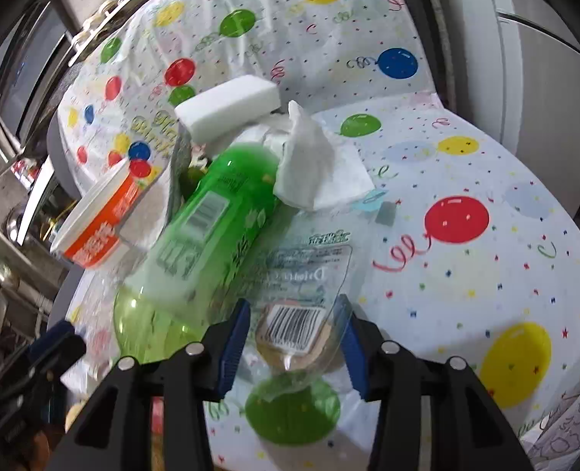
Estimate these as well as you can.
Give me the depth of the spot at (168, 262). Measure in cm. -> It's roughly 12.2 cm from the lens.
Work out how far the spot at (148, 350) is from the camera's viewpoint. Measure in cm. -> I'd say 10.4 cm.
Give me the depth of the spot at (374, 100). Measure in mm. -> Close to 270 mm.
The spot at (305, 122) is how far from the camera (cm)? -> It's about 21.9 cm away.
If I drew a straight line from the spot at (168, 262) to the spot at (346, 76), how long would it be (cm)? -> About 30.0 cm.
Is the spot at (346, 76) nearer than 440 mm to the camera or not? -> yes
